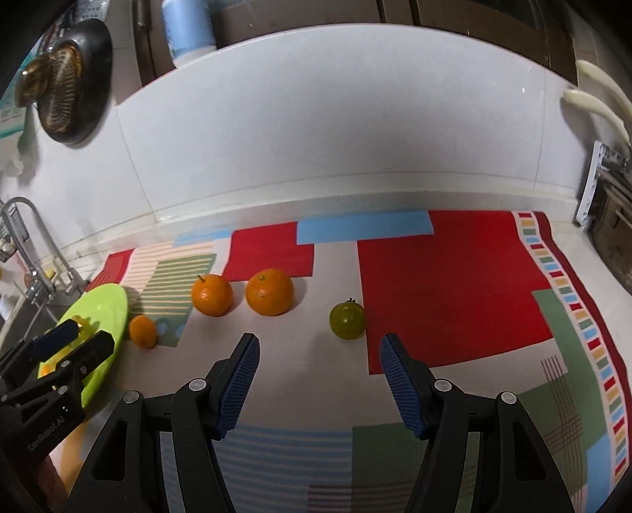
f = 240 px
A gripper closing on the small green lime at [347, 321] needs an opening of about 2.6 centimetres.
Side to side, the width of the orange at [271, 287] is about 4.1 centimetres.
